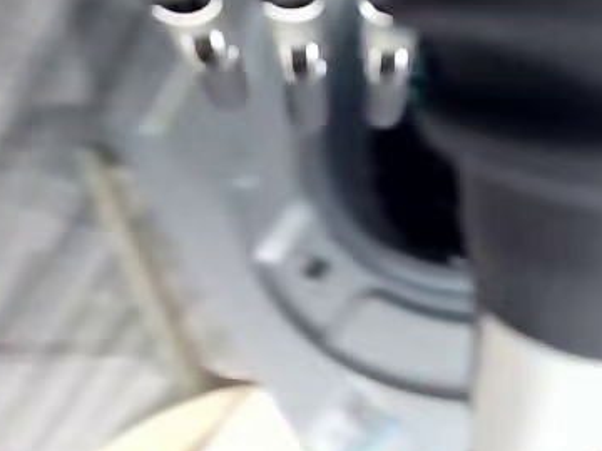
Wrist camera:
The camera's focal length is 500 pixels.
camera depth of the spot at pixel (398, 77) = 173 millimeters.
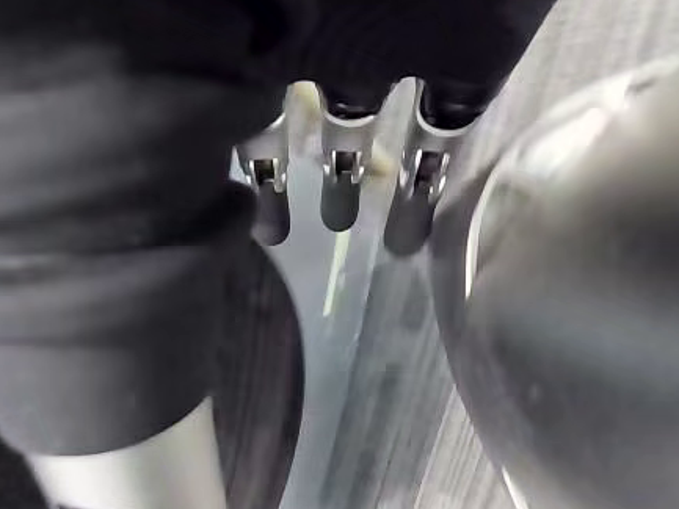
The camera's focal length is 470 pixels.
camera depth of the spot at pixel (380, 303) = 645 millimeters.
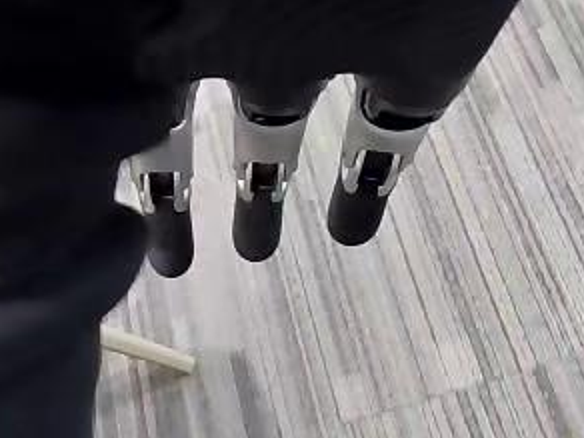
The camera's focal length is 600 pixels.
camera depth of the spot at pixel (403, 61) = 90 millimeters.
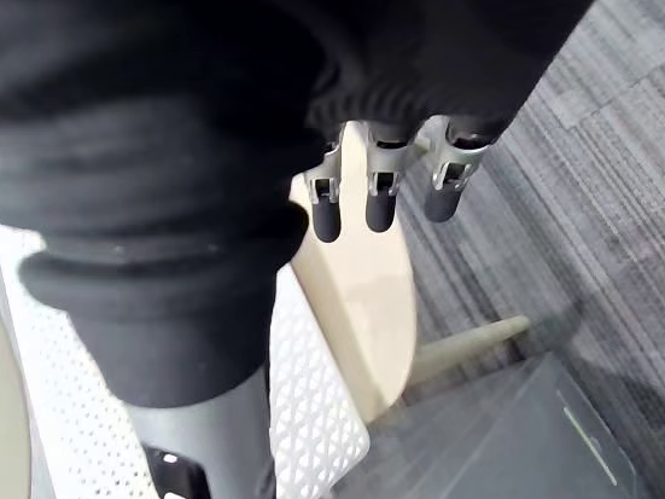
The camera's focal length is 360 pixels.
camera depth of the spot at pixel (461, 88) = 75 millimeters.
